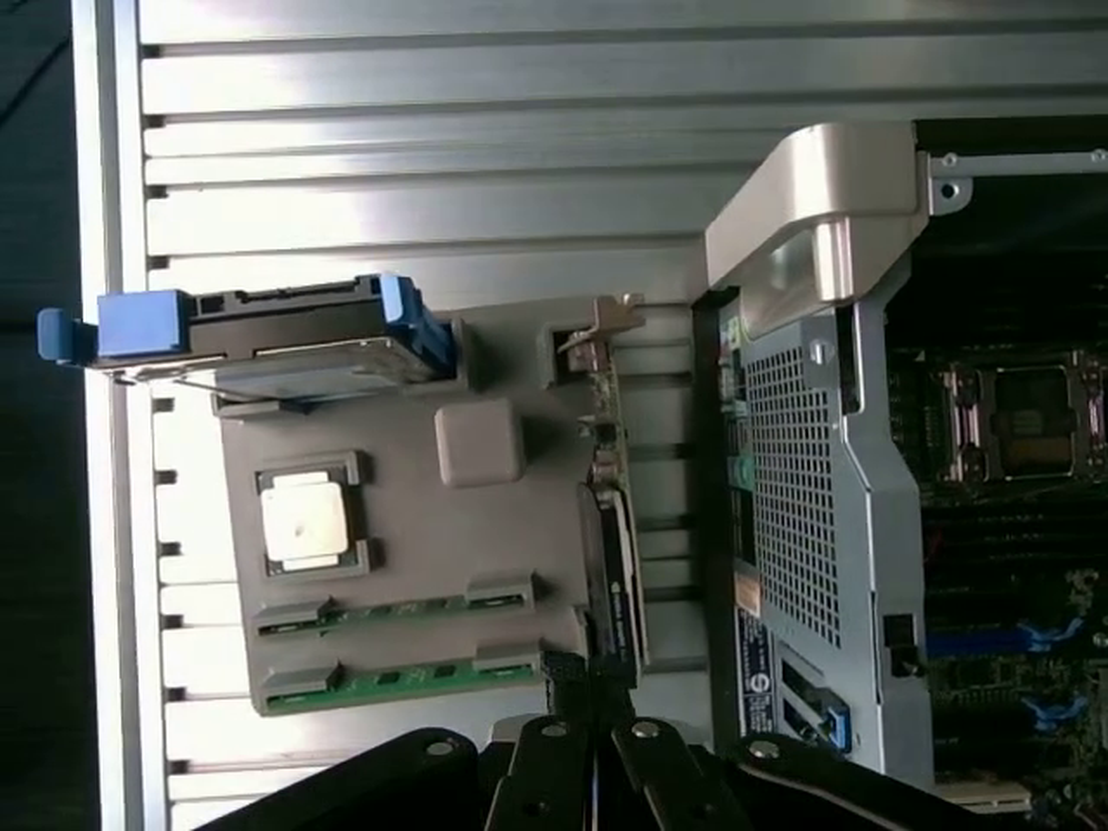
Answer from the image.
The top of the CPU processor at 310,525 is 0.016 metres above the tabletop.
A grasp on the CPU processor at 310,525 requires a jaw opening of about 0.051 metres.
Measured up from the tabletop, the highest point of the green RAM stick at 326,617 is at 0.021 metres.
